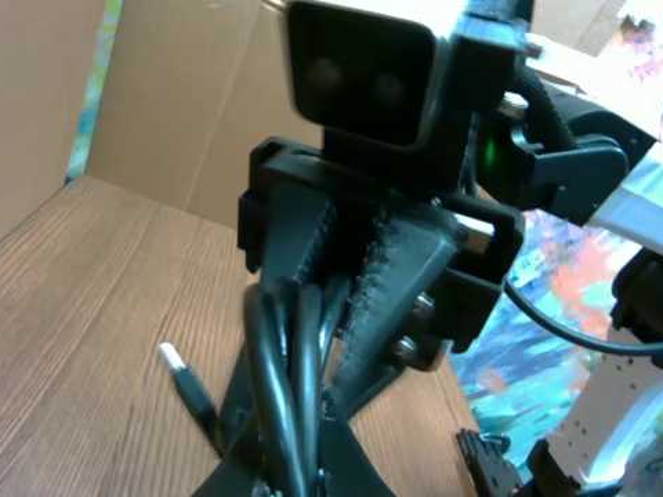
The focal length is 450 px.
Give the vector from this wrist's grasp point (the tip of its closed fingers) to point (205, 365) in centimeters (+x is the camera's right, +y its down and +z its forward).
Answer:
(-16.7, 12.7, 51.2)

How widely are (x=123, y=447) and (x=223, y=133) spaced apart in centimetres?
59.0

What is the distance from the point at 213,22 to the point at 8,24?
37.1 cm

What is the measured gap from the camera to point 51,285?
0.597 m

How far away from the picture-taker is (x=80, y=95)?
0.724 m

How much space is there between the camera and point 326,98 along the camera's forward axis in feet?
0.428

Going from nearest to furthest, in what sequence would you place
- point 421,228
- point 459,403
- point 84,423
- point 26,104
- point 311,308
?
point 311,308 < point 421,228 < point 84,423 < point 26,104 < point 459,403

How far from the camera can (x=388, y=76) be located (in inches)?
4.65

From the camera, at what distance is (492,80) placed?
11.7cm

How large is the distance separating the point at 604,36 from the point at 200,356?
2.875ft

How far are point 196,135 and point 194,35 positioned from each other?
179mm

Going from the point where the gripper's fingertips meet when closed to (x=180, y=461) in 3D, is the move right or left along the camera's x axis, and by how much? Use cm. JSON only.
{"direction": "left", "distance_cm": 15.8}

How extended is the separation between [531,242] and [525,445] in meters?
0.667

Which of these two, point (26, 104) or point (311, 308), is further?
point (26, 104)

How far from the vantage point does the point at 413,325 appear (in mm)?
164

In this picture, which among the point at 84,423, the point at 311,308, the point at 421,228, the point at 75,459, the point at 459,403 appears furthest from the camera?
the point at 459,403

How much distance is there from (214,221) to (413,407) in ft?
1.769

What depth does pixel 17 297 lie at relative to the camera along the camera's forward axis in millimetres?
552

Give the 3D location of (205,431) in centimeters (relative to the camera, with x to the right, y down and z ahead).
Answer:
(-15.0, 21.7, 52.1)

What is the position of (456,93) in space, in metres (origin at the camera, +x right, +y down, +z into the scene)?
(0.033, -0.042, 0.122)

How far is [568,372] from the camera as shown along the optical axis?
3.991ft

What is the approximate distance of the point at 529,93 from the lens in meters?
0.225

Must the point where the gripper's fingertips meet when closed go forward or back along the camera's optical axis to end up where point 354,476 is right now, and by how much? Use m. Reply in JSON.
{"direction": "back", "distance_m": 0.036}

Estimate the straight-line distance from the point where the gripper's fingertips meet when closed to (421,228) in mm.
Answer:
69

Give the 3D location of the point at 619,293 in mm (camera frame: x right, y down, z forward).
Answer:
(259, 40, 418)

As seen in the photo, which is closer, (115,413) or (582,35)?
(115,413)

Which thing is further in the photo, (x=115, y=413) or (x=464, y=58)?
(x=115, y=413)
